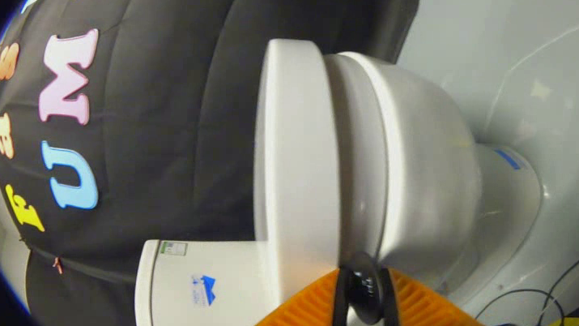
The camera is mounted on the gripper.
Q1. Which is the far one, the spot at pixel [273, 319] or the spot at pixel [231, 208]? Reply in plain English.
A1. The more distant is the spot at pixel [231, 208].

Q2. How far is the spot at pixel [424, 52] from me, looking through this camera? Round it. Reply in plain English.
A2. Its depth is about 63 centimetres.

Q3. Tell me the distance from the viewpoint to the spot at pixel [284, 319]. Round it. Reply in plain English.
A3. Looks like 10 centimetres.

